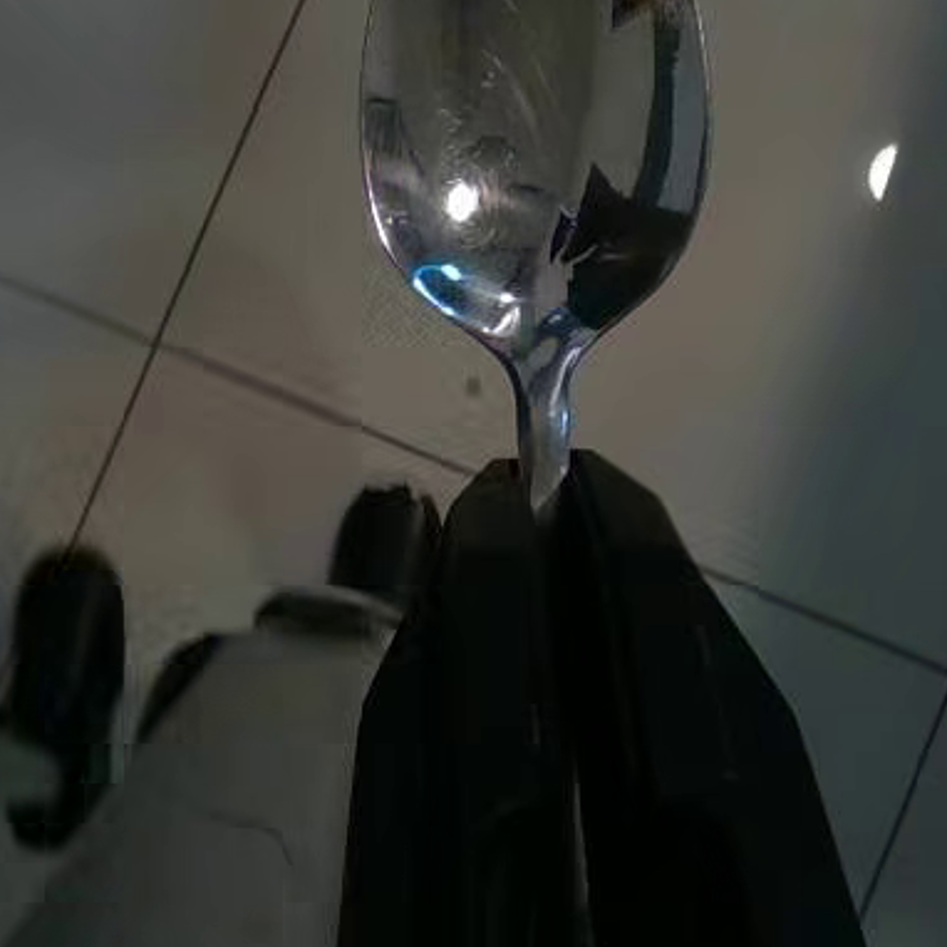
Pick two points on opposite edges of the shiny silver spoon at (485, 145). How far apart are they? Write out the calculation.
Real span ≈ 4.0 cm
Edge pixels: (363, 145), (707, 145)
Apparent span = 707 − 363 = 344 px
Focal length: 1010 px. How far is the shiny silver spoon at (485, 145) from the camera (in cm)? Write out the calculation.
Distance = focal length × real span ÷ apparent span = 1010 × 4.0 ÷ 344 = 11.7 cm
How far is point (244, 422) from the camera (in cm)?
66.3
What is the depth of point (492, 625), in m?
0.075
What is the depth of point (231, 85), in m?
0.692
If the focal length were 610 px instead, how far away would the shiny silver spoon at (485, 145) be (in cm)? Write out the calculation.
Distance = focal length × real span ÷ apparent span = 610 × 4.0 ÷ 344 = 7.1 cm
